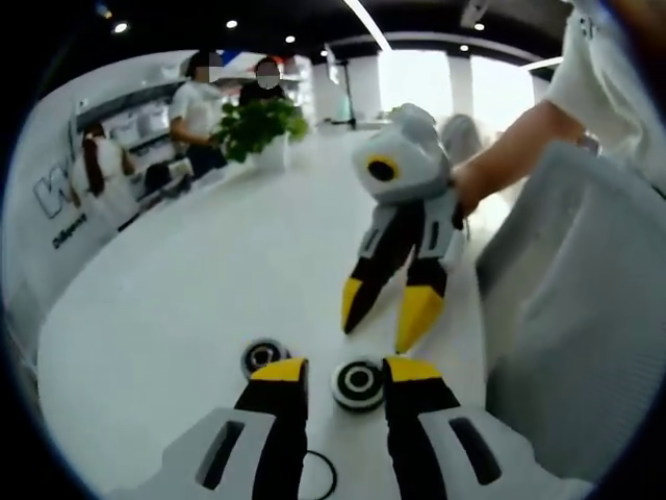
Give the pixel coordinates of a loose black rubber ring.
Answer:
[313,476]

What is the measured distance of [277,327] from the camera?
0.203m

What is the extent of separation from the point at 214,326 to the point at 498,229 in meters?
0.354

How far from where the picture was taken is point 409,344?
0.137m

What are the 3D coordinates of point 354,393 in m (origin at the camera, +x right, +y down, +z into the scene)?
(0.009, 0.092, 0.127)

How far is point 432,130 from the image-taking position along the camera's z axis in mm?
148

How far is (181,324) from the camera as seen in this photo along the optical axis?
0.210 metres

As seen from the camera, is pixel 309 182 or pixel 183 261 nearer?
pixel 183 261

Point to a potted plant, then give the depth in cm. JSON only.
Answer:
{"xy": [258, 124], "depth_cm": 60.7}

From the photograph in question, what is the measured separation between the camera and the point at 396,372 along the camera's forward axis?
0.089 metres

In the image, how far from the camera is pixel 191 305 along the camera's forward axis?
236 millimetres

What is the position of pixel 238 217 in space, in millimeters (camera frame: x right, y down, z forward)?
(-221, -84, 441)

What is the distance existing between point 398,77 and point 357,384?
552.6 cm

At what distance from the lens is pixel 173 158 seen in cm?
196.0

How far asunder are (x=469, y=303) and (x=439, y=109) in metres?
5.235

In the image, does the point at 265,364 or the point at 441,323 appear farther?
the point at 441,323

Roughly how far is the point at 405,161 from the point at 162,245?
531mm

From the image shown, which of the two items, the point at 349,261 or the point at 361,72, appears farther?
the point at 361,72

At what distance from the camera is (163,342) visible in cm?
18.7
